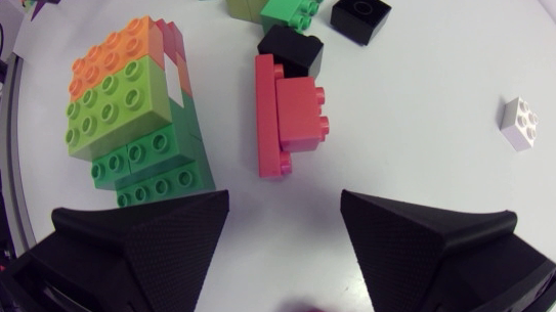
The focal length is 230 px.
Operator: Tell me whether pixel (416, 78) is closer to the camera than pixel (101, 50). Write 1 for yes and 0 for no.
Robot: 0
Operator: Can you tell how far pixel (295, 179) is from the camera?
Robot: ~0.131 m
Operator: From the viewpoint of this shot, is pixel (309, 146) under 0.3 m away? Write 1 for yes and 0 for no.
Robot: 1
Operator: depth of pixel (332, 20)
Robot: ~0.137 m
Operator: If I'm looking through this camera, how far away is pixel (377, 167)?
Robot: ~0.128 m
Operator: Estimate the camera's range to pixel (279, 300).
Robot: ~0.120 m
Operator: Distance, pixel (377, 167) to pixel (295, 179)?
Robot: ~0.049 m
